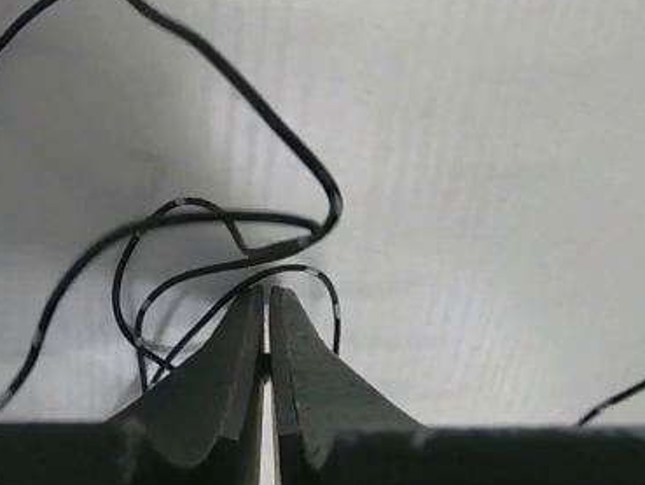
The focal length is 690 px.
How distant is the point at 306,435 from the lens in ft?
0.233

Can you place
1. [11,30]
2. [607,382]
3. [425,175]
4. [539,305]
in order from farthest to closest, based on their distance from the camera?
[607,382], [539,305], [425,175], [11,30]

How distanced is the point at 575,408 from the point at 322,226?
122 millimetres

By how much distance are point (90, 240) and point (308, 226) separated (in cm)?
4.5

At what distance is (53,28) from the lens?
104mm

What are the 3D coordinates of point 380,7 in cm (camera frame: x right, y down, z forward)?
(1.0, -4.3, 12.4)

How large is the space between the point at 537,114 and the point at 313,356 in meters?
0.083

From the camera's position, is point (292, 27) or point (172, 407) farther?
point (292, 27)

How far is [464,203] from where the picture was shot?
0.157m

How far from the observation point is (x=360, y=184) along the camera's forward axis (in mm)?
143

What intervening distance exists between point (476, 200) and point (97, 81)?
0.290 feet

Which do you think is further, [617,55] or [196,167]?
[617,55]

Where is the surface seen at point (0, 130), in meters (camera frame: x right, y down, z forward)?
(-0.055, -0.019, 0.109)

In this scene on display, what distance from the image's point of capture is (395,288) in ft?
0.536

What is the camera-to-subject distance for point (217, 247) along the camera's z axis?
0.138 meters

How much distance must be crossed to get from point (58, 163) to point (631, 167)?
0.134 m

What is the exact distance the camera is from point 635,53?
0.502 ft

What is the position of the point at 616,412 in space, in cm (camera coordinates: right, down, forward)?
(9.4, 5.5, 23.0)

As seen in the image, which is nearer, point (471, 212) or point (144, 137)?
point (144, 137)

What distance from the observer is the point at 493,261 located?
0.171m

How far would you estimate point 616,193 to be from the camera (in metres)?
0.175

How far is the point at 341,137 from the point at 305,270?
0.103ft

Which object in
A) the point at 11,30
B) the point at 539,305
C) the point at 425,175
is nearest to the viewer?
the point at 11,30
